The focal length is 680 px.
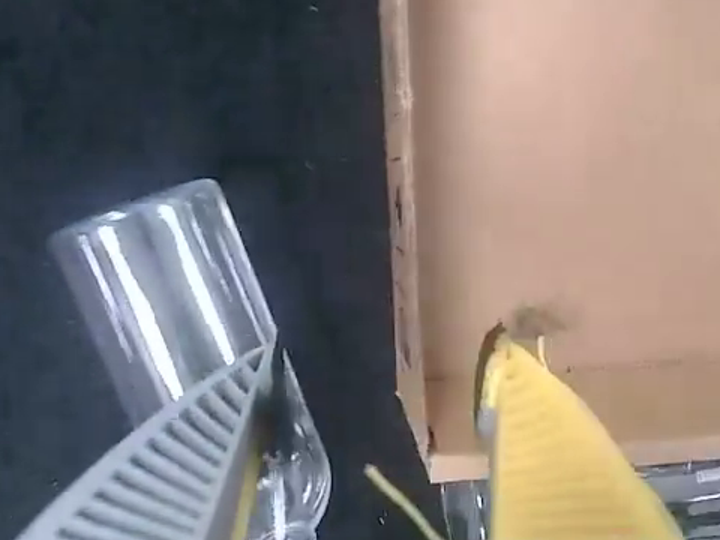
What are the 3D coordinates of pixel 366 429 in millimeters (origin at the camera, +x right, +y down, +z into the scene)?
(2, 49, 208)

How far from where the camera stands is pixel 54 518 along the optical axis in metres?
0.087

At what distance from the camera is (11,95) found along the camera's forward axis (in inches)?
7.84

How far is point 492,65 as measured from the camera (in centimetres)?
20.0

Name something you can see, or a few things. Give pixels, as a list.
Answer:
- bare clear bottle (168, 312)

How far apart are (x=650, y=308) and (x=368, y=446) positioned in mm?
95

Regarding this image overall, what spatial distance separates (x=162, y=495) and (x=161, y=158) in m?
0.129

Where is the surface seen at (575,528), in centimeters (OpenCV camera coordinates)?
(2.7, 3.2, 8.6)

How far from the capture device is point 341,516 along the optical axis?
0.210m

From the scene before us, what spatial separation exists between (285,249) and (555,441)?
11.7cm

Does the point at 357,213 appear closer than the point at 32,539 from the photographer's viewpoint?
No

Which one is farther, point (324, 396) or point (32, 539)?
point (324, 396)

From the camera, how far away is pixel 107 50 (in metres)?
0.199

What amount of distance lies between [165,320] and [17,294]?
0.203 ft

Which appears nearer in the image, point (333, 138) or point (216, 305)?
point (216, 305)

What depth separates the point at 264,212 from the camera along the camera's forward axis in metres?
0.203

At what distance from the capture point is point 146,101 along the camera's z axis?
0.200 metres

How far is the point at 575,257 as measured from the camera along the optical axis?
0.205m
